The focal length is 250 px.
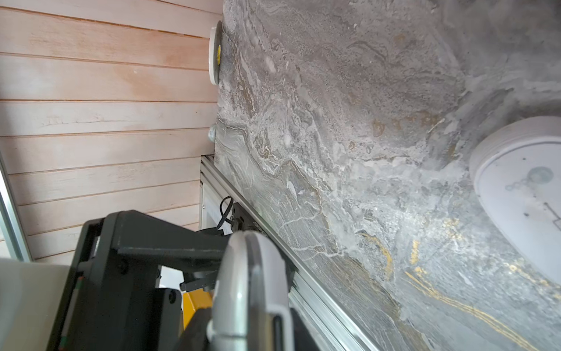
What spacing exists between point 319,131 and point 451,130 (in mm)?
140

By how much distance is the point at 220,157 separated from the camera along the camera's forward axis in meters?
0.581

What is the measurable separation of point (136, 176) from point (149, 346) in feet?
1.863

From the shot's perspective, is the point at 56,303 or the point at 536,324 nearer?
the point at 56,303

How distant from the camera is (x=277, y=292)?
0.073 meters

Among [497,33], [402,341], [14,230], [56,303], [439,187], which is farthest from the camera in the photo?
[14,230]

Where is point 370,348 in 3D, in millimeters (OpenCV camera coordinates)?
(104, 191, 307)

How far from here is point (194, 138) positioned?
0.638 m

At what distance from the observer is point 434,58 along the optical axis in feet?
0.718

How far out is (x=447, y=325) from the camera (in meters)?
0.238

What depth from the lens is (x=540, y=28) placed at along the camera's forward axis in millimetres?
175

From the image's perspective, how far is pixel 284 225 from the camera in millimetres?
411

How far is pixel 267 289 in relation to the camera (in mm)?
72

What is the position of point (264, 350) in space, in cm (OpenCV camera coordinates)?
(-0.5, 4.2, 6.3)

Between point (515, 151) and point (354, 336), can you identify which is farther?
point (354, 336)

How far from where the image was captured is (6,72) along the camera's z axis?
1.234 feet

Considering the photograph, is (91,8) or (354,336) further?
(91,8)

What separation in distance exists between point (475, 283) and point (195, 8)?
0.613 metres

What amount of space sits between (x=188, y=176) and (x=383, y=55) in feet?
1.877

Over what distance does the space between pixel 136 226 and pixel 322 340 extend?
1.180 feet

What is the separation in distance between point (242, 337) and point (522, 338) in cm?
23.8

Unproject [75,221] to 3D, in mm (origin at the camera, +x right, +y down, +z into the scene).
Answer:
(-507, 105, 545)

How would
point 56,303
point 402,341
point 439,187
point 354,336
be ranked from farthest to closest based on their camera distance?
point 354,336 → point 402,341 → point 439,187 → point 56,303
